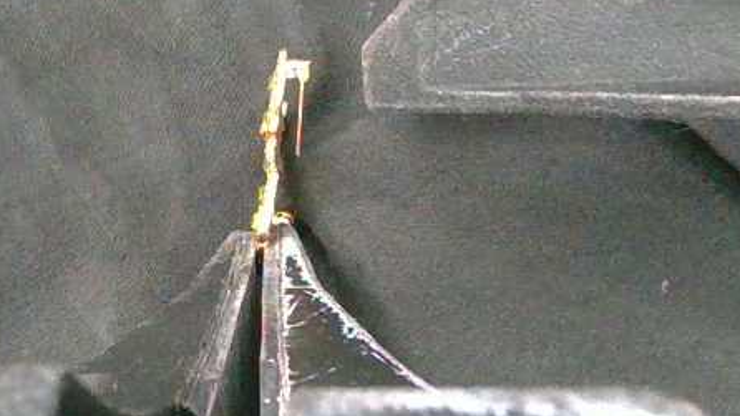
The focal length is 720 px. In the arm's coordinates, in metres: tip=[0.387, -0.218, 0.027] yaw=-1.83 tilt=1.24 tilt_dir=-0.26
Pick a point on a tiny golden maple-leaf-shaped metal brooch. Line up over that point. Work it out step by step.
Tiny golden maple-leaf-shaped metal brooch: at (279, 133)
Going straight down, the gripper lands at: (263, 247)
Gap right in the image ≈ 0.003 m
Gap up in the image ≈ 0.024 m
Image right, in the arm's axes = (cos(yaw), sin(yaw)) = (cos(-1.83), sin(-1.83)) = (-0.256, -0.967)
Image up, in the arm's axes = (-sin(yaw), cos(yaw)) = (0.967, -0.256)
Move = gap right · image right + gap up · image up = 0.003 · (-0.256, -0.967) + 0.024 · (0.967, -0.256) = (0.022, -0.009) m
New position = tip + move = (0.387, -0.218) + (0.022, -0.009) = (0.409, -0.227) m
Distance to move = √(0.022² + (-0.009)²) = 0.024 m
Lined up to begin with (within 0.02 m)? 0.024 ≥ 0.02, so no
